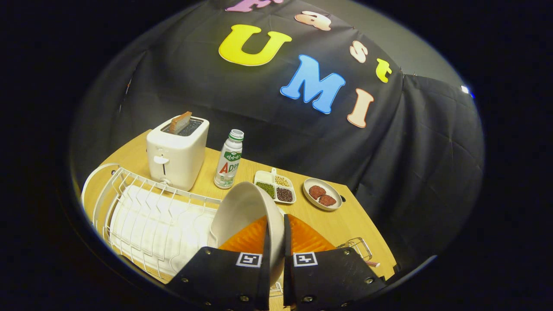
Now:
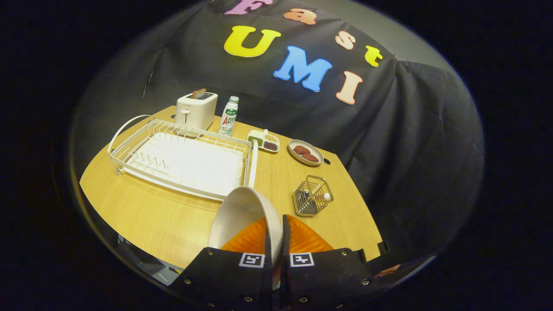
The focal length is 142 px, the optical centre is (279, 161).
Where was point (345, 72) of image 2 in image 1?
[357, 90]
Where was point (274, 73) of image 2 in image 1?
[282, 90]
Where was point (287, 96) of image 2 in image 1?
[295, 119]
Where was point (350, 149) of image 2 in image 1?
[356, 175]
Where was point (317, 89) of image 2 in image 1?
[328, 110]
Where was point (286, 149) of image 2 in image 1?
[301, 195]
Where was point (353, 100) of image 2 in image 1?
[364, 123]
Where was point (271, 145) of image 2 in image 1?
[285, 192]
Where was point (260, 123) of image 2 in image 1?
[262, 155]
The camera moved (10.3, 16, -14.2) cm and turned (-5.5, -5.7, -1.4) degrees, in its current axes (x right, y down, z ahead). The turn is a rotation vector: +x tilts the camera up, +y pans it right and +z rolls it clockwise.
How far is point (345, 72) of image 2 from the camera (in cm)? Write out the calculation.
Match in image 1: (357, 90)
Lens distortion: too large to triangulate
Depth by eye ≈ 71.3 cm
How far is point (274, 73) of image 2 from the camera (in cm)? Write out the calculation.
Match in image 1: (282, 90)
Lens distortion: too large to triangulate
Depth by eye ≈ 68.8 cm
